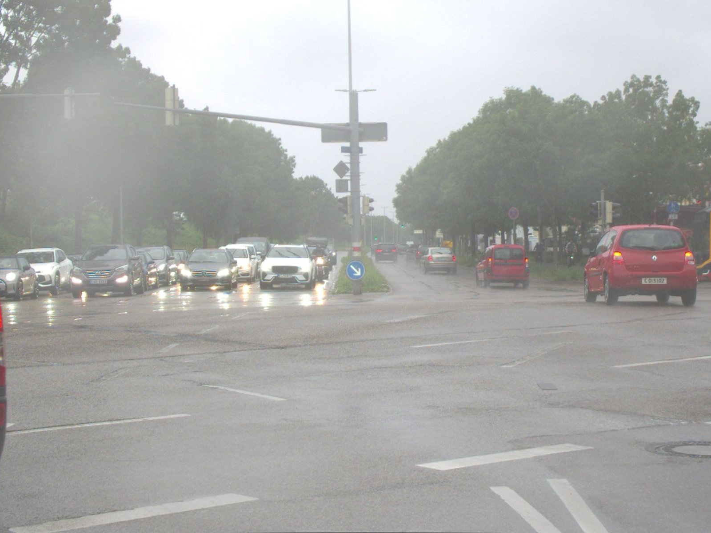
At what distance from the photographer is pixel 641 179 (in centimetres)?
7356

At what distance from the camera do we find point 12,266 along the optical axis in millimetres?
7402

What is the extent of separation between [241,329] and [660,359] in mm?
6496

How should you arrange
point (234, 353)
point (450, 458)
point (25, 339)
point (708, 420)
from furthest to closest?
1. point (234, 353)
2. point (708, 420)
3. point (450, 458)
4. point (25, 339)

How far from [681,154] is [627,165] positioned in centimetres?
398

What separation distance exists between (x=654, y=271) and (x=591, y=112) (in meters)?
44.9

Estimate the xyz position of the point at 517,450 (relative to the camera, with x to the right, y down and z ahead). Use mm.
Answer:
(1140, 1281, 10702)

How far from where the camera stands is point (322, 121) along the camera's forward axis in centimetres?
4719

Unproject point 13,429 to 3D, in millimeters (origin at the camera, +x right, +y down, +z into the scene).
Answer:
(-1640, 777, 7312)

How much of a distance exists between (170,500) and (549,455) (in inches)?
115

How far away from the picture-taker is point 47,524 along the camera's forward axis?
23.7ft

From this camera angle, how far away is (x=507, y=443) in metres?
10.9

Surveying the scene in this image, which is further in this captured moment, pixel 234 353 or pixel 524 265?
pixel 524 265

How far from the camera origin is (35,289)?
24.5 feet

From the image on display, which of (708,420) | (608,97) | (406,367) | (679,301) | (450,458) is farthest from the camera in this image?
(608,97)

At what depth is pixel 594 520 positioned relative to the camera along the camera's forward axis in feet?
27.0

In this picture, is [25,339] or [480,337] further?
[480,337]

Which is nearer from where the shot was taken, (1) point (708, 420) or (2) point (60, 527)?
(2) point (60, 527)

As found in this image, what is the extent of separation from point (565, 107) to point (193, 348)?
53.8m

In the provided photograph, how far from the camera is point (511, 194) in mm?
79273

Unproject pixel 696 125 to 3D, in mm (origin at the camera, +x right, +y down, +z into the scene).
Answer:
(16890, -6945, 75392)

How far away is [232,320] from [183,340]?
3.25 m

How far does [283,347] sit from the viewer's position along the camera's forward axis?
18447 millimetres
